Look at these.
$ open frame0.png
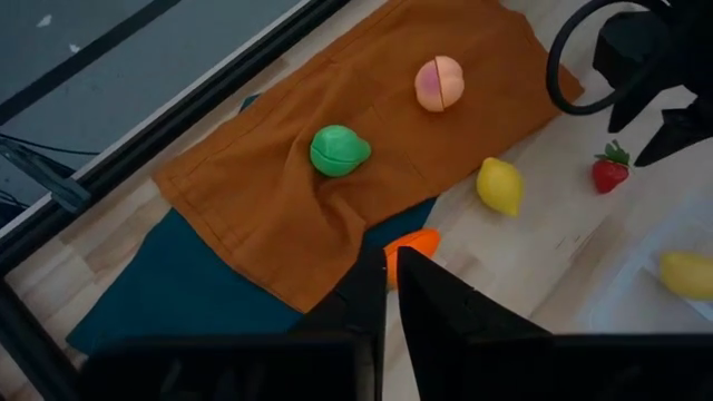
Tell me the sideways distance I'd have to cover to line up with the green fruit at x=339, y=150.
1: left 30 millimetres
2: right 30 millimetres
1

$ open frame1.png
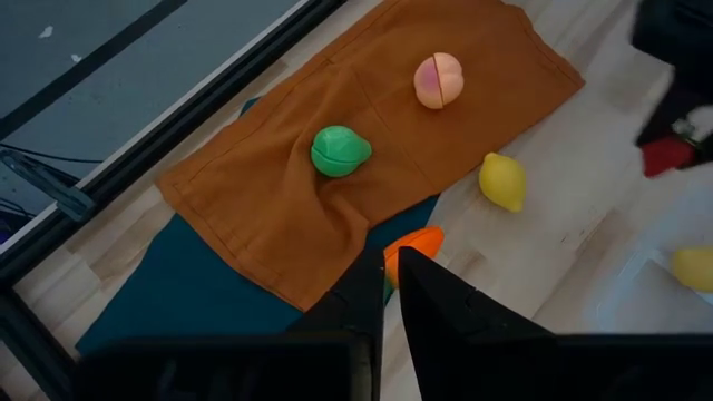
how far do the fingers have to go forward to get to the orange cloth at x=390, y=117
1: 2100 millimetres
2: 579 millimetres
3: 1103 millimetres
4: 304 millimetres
4

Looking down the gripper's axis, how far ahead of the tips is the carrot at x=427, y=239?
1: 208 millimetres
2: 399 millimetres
1

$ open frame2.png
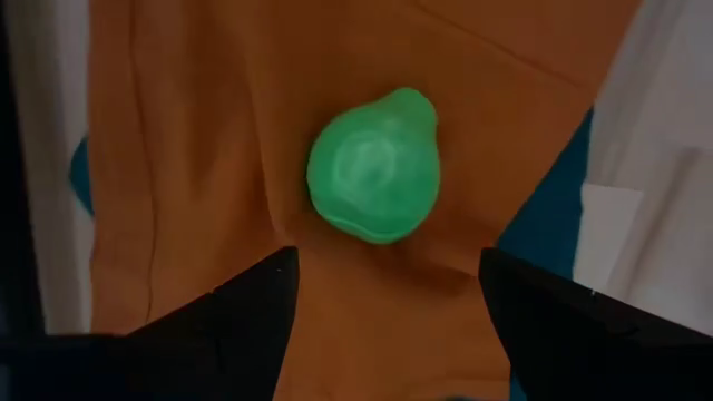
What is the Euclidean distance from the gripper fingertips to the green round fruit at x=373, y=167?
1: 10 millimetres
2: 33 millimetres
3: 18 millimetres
2

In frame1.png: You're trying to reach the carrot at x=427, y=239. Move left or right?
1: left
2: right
2

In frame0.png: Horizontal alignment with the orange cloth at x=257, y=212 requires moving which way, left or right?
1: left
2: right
1

